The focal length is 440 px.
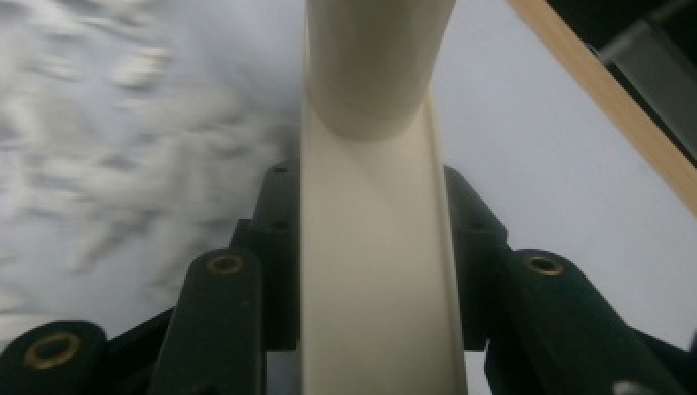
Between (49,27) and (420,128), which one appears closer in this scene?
(420,128)

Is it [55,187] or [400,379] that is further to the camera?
[55,187]

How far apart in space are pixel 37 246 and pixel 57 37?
0.242 feet

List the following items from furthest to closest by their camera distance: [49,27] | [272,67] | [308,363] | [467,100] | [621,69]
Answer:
1. [621,69]
2. [467,100]
3. [272,67]
4. [49,27]
5. [308,363]

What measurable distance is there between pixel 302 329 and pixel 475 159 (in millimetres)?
155

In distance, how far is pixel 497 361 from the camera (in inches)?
2.98

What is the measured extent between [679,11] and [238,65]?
1.50 m

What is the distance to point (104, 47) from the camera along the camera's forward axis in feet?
0.48

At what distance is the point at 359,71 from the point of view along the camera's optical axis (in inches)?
3.23

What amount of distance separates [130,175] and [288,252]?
78 millimetres

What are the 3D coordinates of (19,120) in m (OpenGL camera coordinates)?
(-0.097, 0.023, -0.123)

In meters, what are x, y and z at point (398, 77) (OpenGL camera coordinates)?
(0.009, 0.023, -0.083)

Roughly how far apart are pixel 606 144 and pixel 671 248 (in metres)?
0.07

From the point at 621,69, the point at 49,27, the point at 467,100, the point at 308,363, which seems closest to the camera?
the point at 308,363

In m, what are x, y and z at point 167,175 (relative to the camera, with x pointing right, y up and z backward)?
(-0.058, 0.007, -0.137)

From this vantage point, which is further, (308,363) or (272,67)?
(272,67)

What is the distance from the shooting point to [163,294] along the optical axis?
0.12 metres

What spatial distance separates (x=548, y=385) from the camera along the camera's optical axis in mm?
57

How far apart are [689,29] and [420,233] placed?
1.55 m

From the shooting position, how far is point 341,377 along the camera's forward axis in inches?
2.74

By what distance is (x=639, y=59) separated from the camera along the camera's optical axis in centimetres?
134.5

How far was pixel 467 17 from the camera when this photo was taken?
261 mm

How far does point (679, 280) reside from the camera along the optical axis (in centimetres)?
23.8
